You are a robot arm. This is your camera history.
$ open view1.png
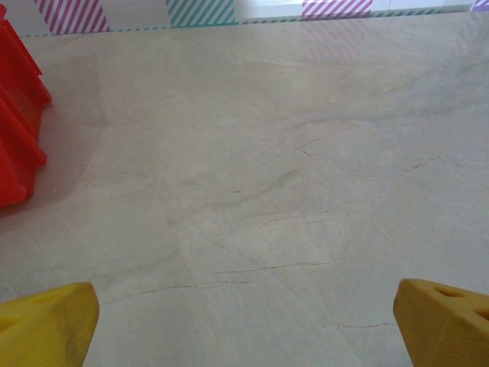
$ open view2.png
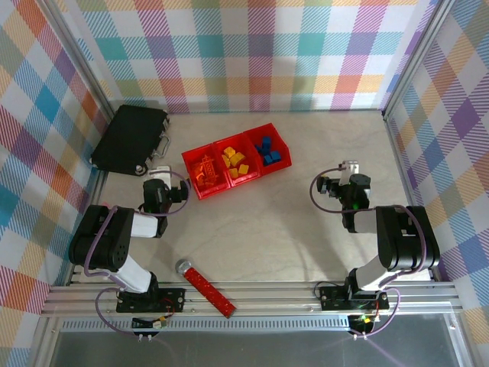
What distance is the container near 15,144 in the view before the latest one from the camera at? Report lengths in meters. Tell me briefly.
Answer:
Somewhere near 0.203 m.
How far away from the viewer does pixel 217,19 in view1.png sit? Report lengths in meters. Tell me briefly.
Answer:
Pixel 217,19 in view1.png sits about 0.400 m away.
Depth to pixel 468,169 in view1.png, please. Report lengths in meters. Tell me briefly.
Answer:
0.206 m, roughly.
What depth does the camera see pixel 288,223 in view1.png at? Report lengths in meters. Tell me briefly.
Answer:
It's 0.189 m away.
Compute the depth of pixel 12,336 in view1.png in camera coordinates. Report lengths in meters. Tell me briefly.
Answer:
Depth: 0.061 m.
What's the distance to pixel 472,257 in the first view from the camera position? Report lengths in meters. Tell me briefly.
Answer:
Looks like 0.166 m.
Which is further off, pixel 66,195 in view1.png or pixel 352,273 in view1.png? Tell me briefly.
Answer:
Pixel 66,195 in view1.png sits farther back.
